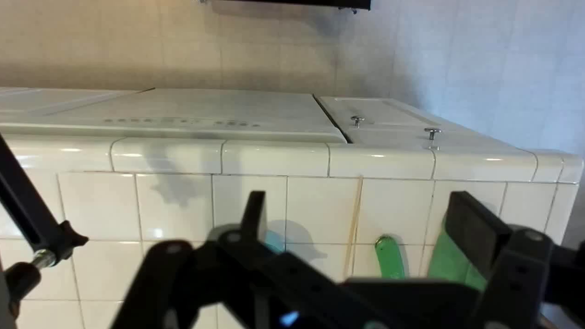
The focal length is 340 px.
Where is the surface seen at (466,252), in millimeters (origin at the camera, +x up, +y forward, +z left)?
(-37, 143, -74)

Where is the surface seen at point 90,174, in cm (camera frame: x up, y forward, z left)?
(-1.5, 49.7, 29.5)

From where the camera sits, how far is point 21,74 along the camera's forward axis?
1320mm

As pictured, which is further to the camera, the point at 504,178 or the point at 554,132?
the point at 554,132

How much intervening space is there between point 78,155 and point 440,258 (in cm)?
57.4

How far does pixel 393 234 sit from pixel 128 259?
1.389 ft

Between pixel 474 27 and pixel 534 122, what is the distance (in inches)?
19.39

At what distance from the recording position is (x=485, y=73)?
136.7 cm

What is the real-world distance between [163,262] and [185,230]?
452 mm

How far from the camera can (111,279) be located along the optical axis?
1.802 ft

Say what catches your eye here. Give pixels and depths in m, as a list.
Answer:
- thin stick (354, 225): 0.530 m

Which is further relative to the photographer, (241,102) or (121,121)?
(241,102)

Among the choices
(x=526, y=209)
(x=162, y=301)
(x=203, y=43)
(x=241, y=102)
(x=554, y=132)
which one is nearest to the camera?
(x=162, y=301)

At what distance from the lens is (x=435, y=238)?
0.54m

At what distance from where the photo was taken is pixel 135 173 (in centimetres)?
49.8

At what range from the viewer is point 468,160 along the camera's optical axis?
1.655 ft

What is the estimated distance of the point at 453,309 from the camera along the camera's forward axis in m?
0.09

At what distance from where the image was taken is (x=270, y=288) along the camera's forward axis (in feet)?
0.29
